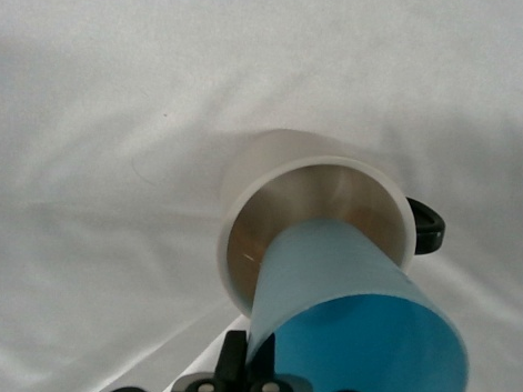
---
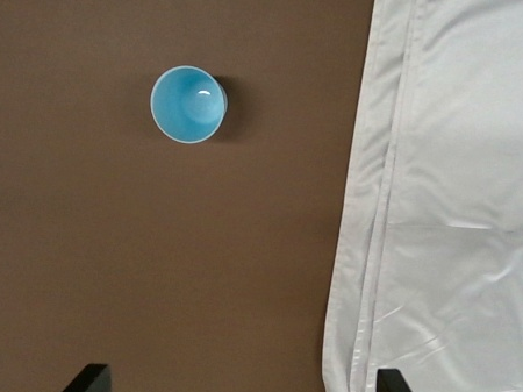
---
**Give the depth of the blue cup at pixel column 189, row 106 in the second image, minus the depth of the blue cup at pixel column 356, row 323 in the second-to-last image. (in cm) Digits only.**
33.4

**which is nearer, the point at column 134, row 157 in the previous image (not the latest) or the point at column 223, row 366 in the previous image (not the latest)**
point at column 223, row 366 in the previous image (not the latest)

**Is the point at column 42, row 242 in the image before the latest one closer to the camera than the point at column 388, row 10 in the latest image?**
Yep

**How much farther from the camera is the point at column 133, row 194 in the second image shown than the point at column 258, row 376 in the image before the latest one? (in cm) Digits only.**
44.7

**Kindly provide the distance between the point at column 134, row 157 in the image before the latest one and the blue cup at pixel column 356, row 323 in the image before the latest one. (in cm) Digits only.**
15.9

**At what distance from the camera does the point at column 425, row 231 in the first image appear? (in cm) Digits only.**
24.1

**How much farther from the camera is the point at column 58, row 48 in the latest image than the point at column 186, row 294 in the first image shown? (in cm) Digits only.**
24.6

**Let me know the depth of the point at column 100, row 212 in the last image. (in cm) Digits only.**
58.5

